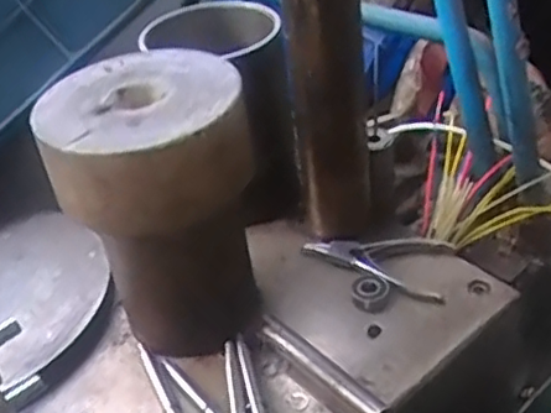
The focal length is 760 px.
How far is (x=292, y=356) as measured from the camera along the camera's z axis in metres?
0.604

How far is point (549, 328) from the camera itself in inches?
31.95

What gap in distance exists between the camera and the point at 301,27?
610 millimetres

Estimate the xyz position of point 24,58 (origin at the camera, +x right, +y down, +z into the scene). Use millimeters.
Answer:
(-253, -149, 776)

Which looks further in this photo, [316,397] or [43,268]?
[43,268]

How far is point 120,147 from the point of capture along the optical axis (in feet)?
1.582

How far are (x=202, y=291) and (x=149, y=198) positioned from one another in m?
0.117

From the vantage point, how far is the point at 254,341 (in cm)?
62.4

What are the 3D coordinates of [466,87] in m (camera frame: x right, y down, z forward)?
(0.199, -0.125, 0.787)

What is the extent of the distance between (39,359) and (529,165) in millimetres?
505

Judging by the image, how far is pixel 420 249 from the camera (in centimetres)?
69.0

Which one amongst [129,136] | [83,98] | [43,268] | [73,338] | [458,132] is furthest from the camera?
[458,132]

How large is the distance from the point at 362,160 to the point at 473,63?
0.180 meters

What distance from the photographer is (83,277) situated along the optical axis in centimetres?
69.6

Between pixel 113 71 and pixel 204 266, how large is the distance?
6.44 inches

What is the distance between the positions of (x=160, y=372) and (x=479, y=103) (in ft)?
1.402

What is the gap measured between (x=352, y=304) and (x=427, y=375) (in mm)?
92

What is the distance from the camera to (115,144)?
1.598ft

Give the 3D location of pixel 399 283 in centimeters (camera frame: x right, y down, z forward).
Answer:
(10.7, 6.7, 65.8)

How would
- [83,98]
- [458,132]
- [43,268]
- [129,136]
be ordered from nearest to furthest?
1. [129,136]
2. [83,98]
3. [43,268]
4. [458,132]

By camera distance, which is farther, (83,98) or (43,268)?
(43,268)

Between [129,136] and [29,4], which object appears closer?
[129,136]

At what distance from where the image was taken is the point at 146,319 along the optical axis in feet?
2.040
